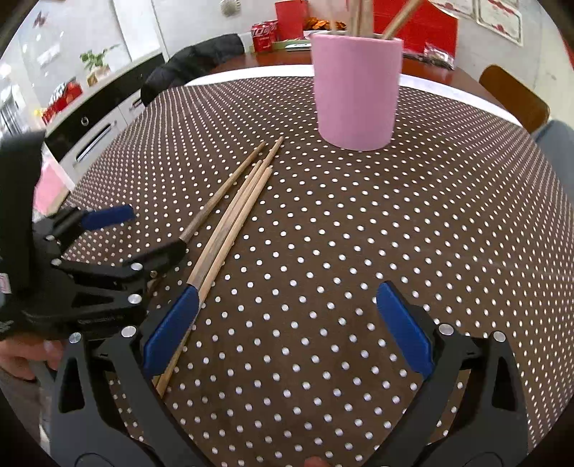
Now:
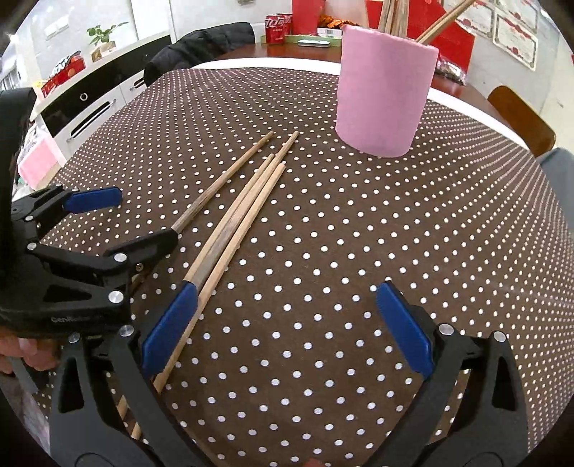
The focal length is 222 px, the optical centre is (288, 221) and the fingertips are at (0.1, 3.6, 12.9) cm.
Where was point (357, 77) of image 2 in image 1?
[328, 80]
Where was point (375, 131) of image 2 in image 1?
[352, 127]
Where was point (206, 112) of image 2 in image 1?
[200, 128]
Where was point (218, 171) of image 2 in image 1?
[214, 181]
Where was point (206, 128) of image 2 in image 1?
[202, 142]
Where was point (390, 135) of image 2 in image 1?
[367, 130]
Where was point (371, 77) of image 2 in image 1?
[341, 77]
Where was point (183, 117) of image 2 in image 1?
[180, 134]
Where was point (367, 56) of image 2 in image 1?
[335, 58]
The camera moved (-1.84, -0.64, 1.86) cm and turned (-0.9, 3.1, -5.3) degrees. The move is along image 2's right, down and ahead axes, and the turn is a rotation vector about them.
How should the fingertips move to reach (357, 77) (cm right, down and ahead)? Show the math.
In image 1: (328, 80)
Lens distortion: too large to triangulate
Depth ≈ 14.2 cm
Right of the camera ≈ 5.4 cm
Down from the camera ≈ -11.4 cm
Offset = (right, down, depth) - fingertips = (5.4, -11.4, 14.2) - (0.1, 3.6, 12.9) = (5.3, -15.0, 1.3) cm
Between the fingers? no
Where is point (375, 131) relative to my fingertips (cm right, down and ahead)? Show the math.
In image 1: (352, 127)
Lens distortion: too large to triangulate
Depth ≈ 16.2 cm
Right of the camera ≈ 7.2 cm
Down from the camera ≈ -7.4 cm
Offset = (right, down, depth) - fingertips = (7.2, -7.4, 16.2) - (0.1, 3.6, 12.9) = (7.1, -11.0, 3.3) cm
Between the fingers? no
